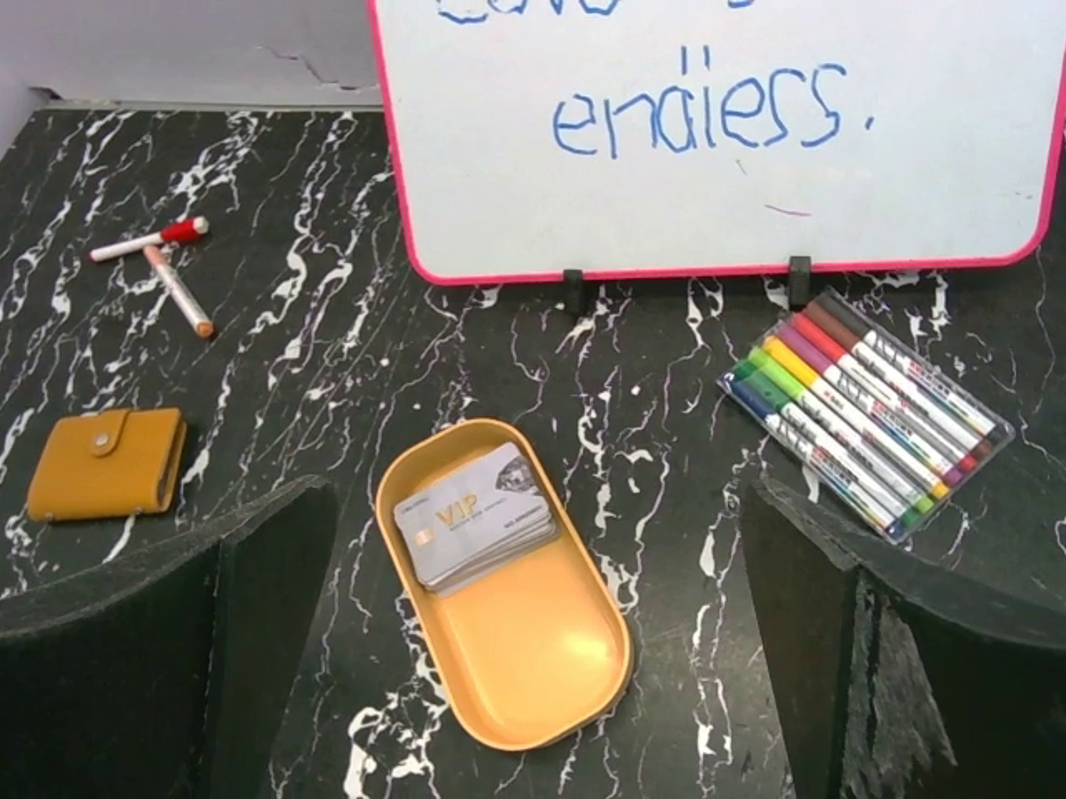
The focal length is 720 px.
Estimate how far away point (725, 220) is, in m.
0.47
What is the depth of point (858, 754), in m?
0.09
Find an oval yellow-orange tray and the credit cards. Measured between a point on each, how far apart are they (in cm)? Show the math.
Oval yellow-orange tray: at (530, 668), depth ≈ 41.6 cm
Credit cards: at (473, 518), depth ≈ 43.7 cm
Offset in the image plane ≈ 9.1 cm
Depth offset = 43.7 - 41.6 = 2.1 cm
Distance = √(offset in the image plane² + depth offset²) = √(9.1² + 2.1²) = 9.3 cm
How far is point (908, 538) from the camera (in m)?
0.41
